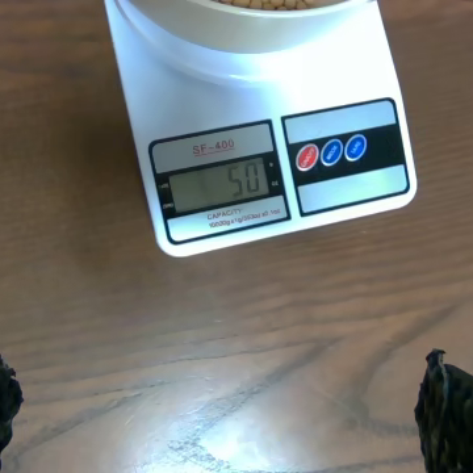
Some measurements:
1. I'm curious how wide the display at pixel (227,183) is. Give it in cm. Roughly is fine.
The display at pixel (227,183): about 2 cm.
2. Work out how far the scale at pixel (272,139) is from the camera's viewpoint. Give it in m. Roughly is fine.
It's 0.23 m away.
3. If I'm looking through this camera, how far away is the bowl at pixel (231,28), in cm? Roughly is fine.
Maybe 16 cm.
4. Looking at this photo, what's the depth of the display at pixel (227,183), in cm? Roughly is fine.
The display at pixel (227,183) sits about 23 cm away.
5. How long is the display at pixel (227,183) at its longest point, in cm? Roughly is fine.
I'd guess 5 cm.
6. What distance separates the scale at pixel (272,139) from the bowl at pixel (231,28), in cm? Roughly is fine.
About 8 cm, straight-line.
